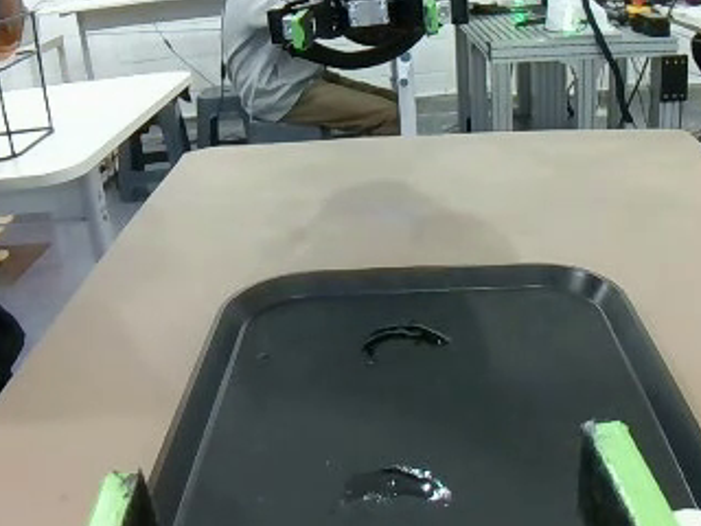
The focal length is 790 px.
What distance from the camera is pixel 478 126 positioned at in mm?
2686

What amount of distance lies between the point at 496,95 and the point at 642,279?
189.9 cm

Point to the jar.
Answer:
(7, 5)

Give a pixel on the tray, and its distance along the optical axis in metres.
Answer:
(520,389), 0.433 metres

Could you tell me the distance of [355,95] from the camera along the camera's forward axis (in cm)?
241.7

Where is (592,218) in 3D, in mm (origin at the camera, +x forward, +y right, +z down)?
(647, 204, -37)

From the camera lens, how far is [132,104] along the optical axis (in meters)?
1.14

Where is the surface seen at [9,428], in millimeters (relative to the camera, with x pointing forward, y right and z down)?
(430, -199, 99)

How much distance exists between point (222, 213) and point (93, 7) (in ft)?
9.49

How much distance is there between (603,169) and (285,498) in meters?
0.52

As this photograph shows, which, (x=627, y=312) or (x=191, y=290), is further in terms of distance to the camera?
(x=191, y=290)

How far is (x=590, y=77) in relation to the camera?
2.30 m

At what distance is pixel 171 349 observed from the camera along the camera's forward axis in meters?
0.50

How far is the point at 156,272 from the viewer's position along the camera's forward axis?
611mm

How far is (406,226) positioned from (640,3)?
2.21 meters

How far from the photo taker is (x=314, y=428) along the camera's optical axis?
1.367ft

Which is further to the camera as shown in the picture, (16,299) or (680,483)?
(16,299)

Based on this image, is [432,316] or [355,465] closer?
[355,465]

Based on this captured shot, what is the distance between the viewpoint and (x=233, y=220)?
70.0 centimetres
